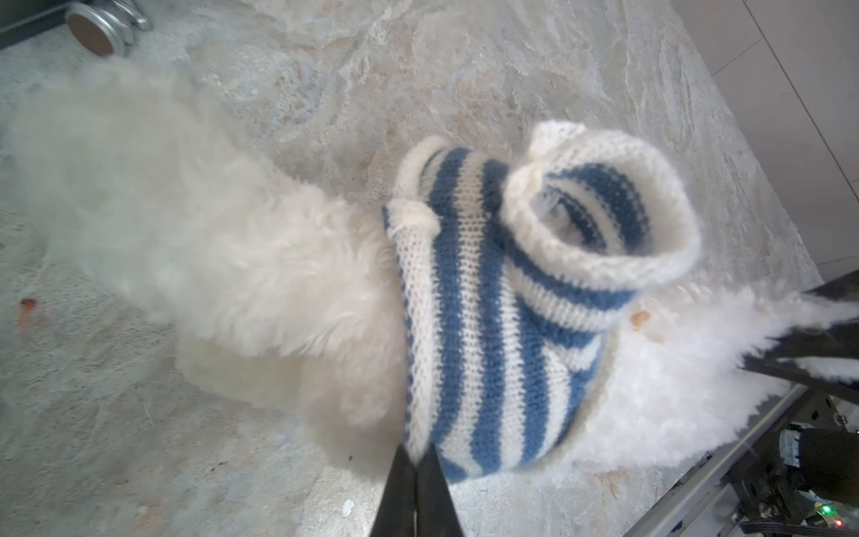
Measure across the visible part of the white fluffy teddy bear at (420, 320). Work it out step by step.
Physical size ≈ 8.6 cm
Opposite edges: (404, 444), (445, 141)
Size in pixels = sqrt((445 - 404)^2 + (444 - 141)^2) = 306 px
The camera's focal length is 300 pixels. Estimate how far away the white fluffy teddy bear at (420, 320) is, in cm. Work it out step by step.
Distance = focal length * physical size / size in pixels = 300 * 8.6 / 306 = 8.4 cm
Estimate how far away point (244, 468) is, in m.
0.186
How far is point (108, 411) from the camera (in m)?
0.173
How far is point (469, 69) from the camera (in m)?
0.321
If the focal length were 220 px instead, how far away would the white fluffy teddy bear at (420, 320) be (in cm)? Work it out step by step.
Distance = focal length * physical size / size in pixels = 220 * 8.6 / 306 = 6.2 cm
